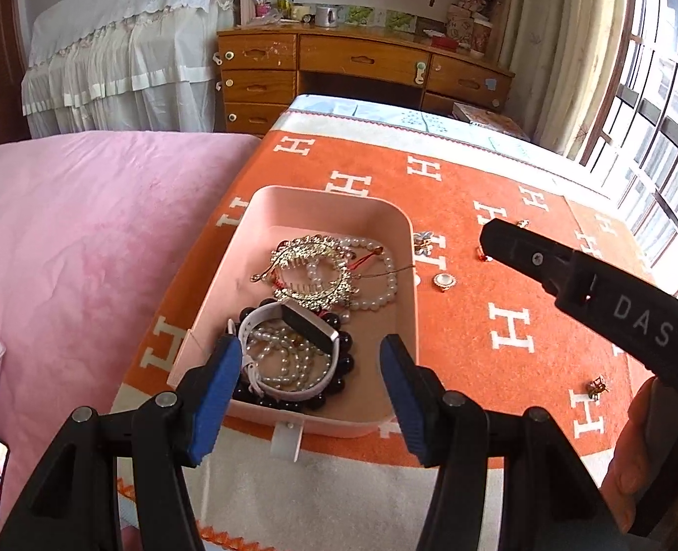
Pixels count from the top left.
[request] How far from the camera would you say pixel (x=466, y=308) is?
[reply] I'd say 24.3 cm.
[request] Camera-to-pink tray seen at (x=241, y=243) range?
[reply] 22.0 cm, roughly.
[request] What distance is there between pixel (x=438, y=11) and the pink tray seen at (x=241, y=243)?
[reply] Around 165.4 cm.
